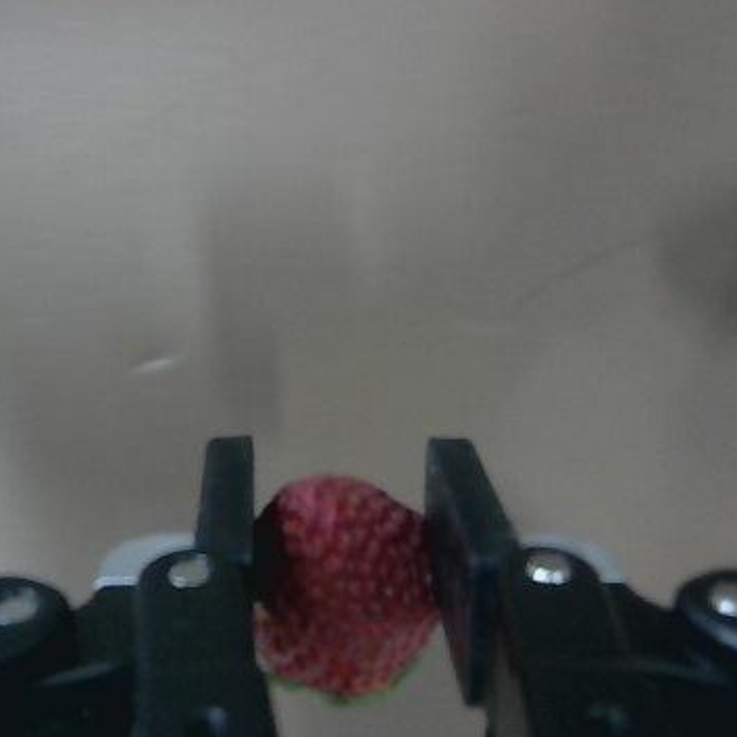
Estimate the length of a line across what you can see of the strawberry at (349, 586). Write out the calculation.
True span ~ 3.1 cm
Edges: (347, 698), (351, 478)
Span in pixels = sqrt((351 - 347)**2 + (698 - 478)**2) = 220 px
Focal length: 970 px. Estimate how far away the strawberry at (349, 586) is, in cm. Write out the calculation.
Depth = focal length * true span / span in pixels = 970 * 3.1 / 220 = 13.7 cm
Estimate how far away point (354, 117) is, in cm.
16.3
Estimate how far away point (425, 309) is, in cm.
17.3
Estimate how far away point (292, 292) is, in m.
0.17
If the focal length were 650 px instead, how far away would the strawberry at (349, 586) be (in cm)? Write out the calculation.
Depth = focal length * true span / span in pixels = 650 * 3.1 / 220 = 9.2 cm
